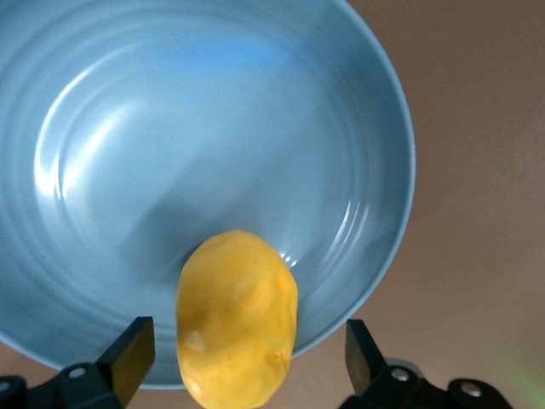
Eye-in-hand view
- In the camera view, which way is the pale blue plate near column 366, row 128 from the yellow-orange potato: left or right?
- right
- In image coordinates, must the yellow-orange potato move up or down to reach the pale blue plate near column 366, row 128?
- up
